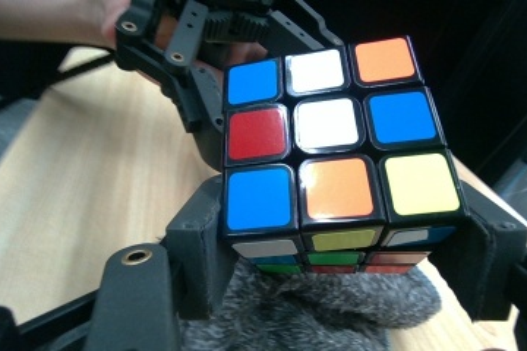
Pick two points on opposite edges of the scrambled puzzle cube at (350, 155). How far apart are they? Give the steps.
True span ≈ 5.7 cm
Edges: (224, 155), (450, 155)
Apparent span = 450 - 224 = 226 px
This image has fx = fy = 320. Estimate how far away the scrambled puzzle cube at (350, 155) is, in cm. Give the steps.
Depth = focal length · true span / apparent span = 320 · 5.7 / 226 = 8.1 cm
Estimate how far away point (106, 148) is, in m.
0.266
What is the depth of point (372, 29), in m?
1.140
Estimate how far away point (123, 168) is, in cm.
25.4
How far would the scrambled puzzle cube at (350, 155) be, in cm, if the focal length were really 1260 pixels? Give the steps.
Depth = focal length · true span / apparent span = 1260 · 5.7 / 226 = 31.8 cm
